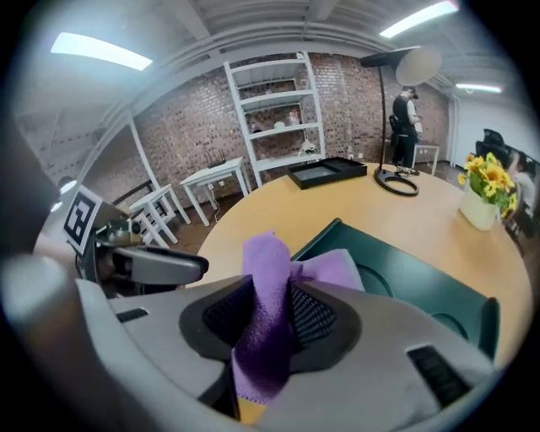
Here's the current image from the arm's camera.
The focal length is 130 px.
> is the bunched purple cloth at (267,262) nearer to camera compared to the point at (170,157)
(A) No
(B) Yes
B
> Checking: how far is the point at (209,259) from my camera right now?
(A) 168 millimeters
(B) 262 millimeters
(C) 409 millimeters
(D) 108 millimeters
B
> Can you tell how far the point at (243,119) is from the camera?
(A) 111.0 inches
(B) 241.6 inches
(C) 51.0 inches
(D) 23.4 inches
C
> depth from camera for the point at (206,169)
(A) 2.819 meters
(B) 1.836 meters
B
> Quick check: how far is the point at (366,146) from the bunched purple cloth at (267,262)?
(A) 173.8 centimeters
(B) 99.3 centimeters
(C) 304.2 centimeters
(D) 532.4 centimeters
C
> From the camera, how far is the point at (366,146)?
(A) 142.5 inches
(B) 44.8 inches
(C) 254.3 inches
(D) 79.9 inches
D
